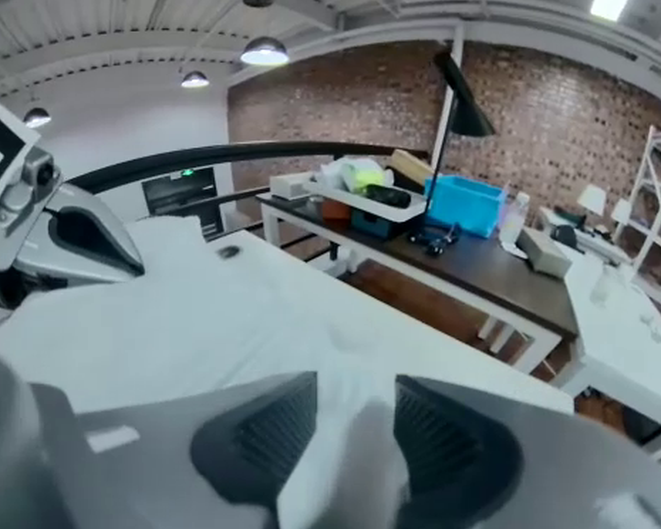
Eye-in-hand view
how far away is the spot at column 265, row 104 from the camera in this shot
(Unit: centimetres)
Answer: 392 cm
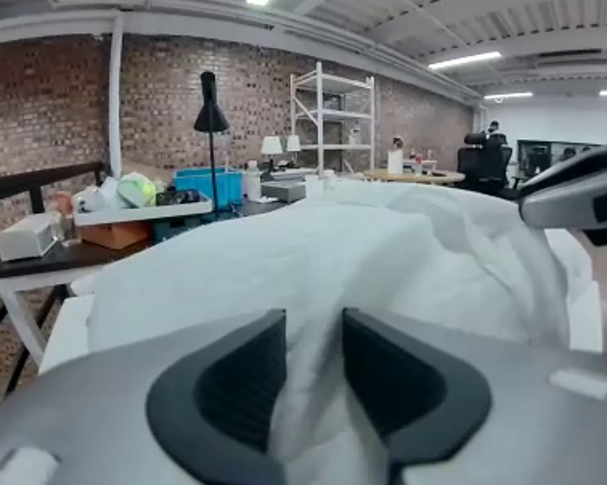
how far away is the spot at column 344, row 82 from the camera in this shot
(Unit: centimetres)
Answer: 251 cm
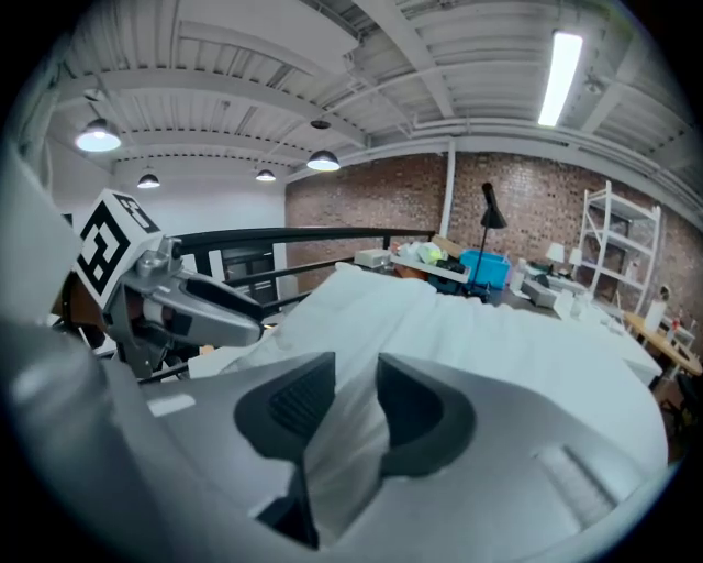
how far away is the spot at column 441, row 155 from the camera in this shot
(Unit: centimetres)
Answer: 226 cm
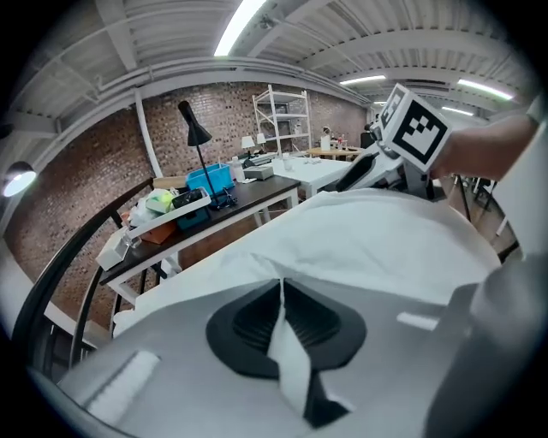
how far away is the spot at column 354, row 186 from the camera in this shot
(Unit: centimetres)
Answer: 18 cm
